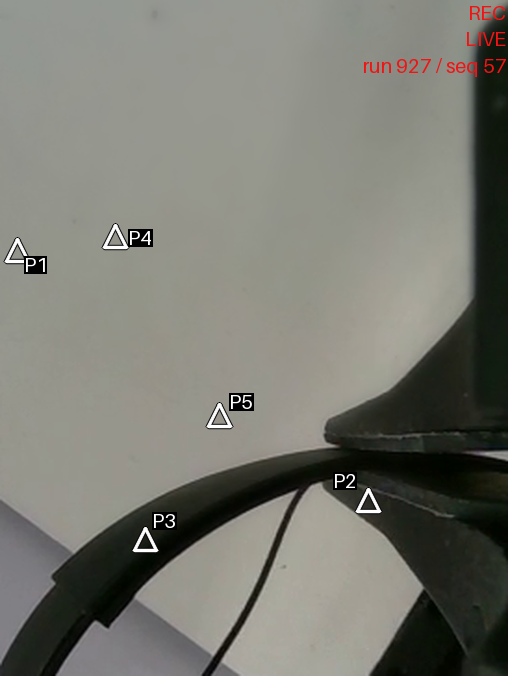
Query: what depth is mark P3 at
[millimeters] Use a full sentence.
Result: Seen from the camera, mark P3 lies at a depth of 108 mm.
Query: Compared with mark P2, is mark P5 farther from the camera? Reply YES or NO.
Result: YES
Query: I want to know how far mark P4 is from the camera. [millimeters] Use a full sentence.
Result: The camera is separated from mark P4 by 671 mm.
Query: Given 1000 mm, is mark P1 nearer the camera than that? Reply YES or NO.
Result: YES
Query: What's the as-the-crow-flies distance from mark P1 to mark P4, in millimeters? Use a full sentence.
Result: Mark P1 and mark P4 are 141 mm apart.
